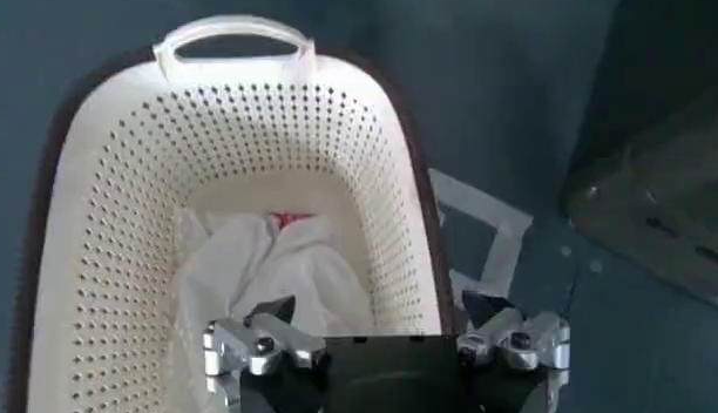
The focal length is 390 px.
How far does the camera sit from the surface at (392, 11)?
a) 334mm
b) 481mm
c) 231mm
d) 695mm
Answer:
d) 695mm
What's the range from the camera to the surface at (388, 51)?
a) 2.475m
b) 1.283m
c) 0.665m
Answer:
c) 0.665m
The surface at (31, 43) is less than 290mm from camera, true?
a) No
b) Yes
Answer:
a) No
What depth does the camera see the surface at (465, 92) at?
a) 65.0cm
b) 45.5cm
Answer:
a) 65.0cm
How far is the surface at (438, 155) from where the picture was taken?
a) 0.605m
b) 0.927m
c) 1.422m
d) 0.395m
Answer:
a) 0.605m
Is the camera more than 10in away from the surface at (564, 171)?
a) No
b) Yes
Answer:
b) Yes
